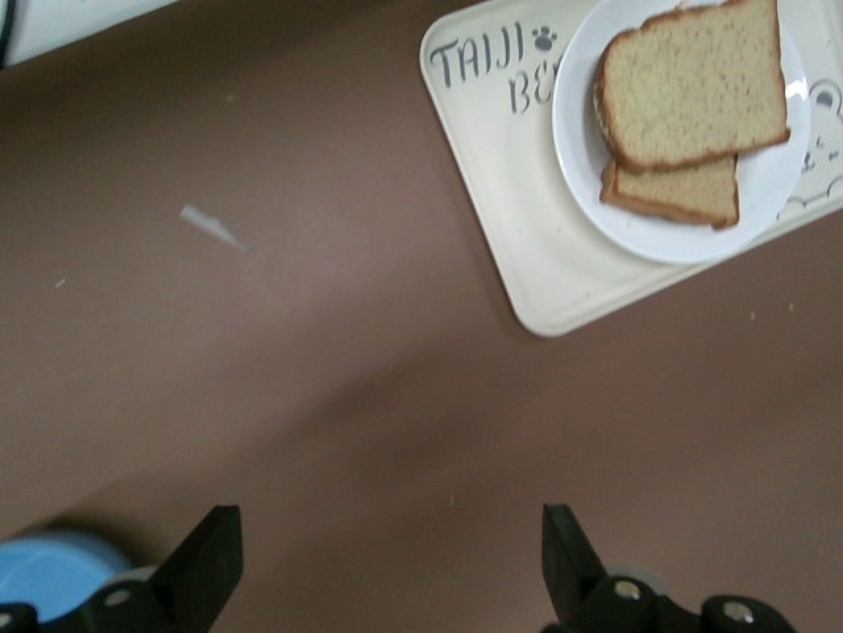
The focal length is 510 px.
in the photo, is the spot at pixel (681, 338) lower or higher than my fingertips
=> higher
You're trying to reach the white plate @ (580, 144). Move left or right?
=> right
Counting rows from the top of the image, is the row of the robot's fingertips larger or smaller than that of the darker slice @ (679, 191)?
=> larger
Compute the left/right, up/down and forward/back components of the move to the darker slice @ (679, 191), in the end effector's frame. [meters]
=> 0.214 m right, then 0.145 m up, then 0.258 m forward
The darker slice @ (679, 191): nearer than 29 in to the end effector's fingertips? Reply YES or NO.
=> YES
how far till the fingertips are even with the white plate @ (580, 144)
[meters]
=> 0.274 m
